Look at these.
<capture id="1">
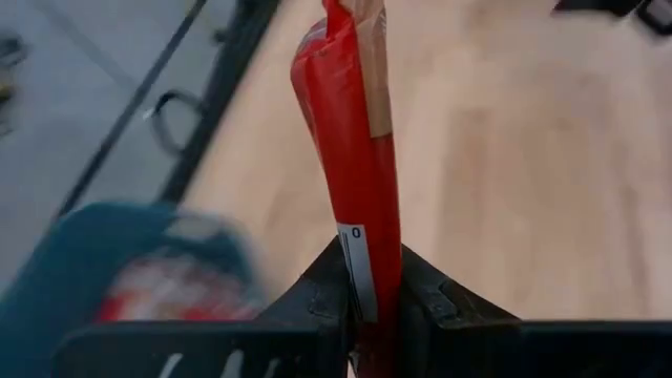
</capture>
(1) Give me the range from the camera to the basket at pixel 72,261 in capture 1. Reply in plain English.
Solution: It's roughly 288mm from the lens.
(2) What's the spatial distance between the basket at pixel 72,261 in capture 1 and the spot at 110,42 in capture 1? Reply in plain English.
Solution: Approximately 2518mm.
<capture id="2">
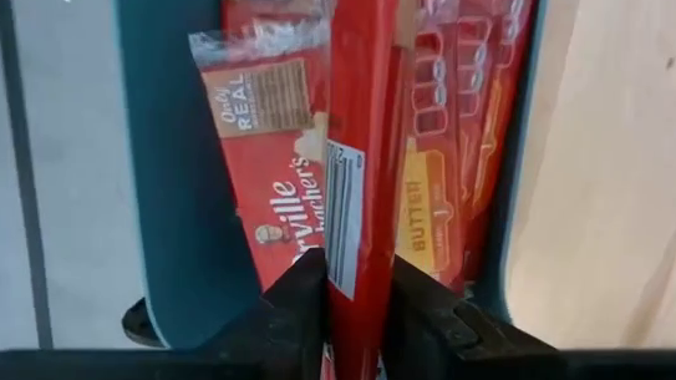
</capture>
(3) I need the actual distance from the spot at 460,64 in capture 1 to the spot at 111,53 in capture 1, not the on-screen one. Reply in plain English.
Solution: Roughly 2439mm in a straight line.
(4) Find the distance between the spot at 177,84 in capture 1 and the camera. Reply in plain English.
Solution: Estimated at 1996mm.
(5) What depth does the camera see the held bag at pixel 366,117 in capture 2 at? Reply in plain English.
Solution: It's about 73mm away.
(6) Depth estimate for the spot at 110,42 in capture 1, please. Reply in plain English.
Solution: I'd say 2201mm.
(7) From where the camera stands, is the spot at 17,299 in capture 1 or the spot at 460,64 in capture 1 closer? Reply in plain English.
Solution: That would be the spot at 17,299 in capture 1.
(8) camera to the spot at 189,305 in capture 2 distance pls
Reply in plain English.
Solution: The depth is 231mm.
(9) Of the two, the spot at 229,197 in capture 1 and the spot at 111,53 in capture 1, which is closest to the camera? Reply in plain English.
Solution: The spot at 229,197 in capture 1 is the nearer one.
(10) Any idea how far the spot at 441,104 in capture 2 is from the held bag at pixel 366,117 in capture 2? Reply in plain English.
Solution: Just about 112mm.
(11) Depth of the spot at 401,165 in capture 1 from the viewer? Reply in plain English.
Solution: 405mm from the camera.
